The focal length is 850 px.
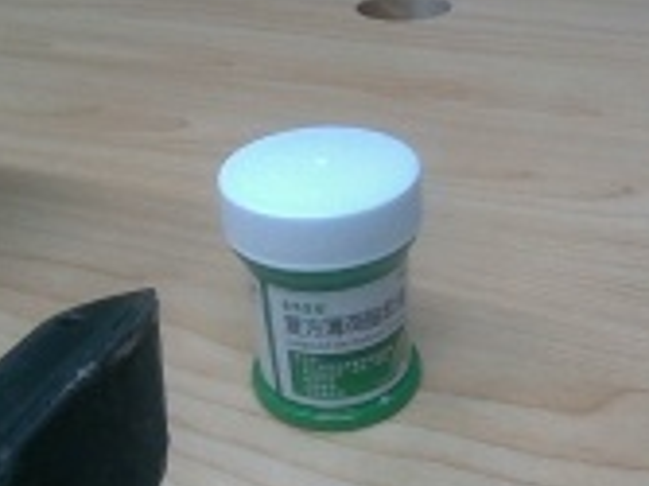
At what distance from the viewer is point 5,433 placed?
2.66 inches

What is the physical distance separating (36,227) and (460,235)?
0.132 metres

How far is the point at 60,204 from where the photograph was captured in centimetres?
28.6

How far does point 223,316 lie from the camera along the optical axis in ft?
0.739

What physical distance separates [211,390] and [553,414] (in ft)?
0.260

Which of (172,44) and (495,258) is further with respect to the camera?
(172,44)

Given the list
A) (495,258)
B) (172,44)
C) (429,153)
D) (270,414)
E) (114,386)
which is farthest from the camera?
(172,44)

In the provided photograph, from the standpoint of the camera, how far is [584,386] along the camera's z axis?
0.624 feet

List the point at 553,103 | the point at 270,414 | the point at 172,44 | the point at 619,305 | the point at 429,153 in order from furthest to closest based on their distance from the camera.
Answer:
the point at 172,44 > the point at 553,103 > the point at 429,153 > the point at 619,305 > the point at 270,414

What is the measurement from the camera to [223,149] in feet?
1.027

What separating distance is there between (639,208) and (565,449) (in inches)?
4.37

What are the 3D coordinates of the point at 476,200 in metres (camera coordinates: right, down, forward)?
(0.049, -0.014, 0.269)

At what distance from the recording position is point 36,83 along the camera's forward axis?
383 mm

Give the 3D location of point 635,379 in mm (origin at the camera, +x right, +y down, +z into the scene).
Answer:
(73, 32, 191)

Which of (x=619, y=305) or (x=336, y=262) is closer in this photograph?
(x=336, y=262)

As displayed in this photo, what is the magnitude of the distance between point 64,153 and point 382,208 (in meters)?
0.191

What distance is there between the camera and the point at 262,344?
0.185 meters

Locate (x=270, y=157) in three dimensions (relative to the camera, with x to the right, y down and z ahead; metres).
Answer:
(-0.011, -0.017, 0.177)

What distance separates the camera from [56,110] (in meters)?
0.353

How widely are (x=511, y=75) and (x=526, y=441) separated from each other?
0.714 ft

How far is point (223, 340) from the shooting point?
21.6 cm

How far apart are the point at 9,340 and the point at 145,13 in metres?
0.277

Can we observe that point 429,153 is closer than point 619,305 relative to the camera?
No
